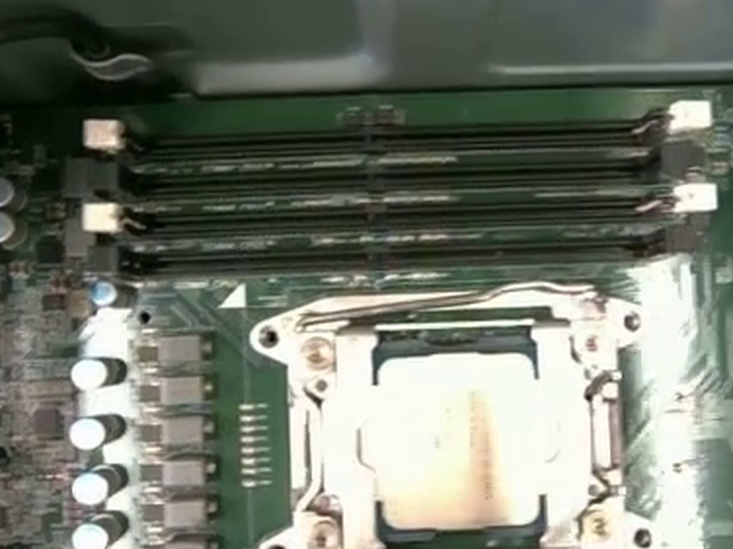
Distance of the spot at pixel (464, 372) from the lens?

19.0 cm

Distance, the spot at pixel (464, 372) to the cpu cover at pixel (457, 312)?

1.7 cm

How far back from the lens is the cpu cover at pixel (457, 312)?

19.8 cm

